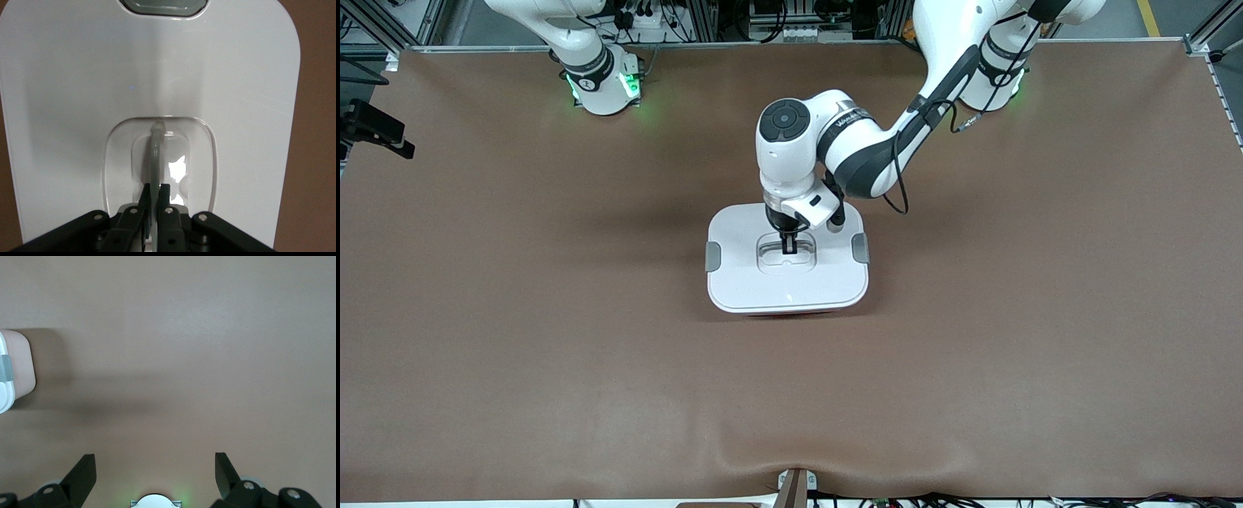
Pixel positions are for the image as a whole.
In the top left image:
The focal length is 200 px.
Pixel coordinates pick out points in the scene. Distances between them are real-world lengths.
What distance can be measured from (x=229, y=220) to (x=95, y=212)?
0.160 metres

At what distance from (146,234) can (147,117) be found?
0.323 feet

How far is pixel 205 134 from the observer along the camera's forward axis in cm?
19.9

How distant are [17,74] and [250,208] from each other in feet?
0.844

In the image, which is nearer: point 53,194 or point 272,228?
point 53,194

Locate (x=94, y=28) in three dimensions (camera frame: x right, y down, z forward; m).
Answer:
(-0.062, -0.081, 0.165)

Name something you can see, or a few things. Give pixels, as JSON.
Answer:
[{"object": "recessed clear handle", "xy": [156, 153]}]

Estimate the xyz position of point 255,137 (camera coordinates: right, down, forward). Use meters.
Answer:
(0.086, 0.009, 0.203)

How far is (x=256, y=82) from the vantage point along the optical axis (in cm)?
19.0

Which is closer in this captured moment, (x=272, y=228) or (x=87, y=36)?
(x=87, y=36)

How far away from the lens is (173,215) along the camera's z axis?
11.5cm

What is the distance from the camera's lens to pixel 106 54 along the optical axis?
170 millimetres

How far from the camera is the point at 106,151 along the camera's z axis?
0.192 m

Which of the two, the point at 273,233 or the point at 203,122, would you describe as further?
the point at 273,233

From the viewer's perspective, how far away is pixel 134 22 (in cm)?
16.5

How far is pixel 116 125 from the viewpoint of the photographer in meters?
0.188

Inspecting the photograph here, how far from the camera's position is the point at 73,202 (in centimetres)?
19.7

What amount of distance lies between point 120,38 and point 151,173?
0.113 meters
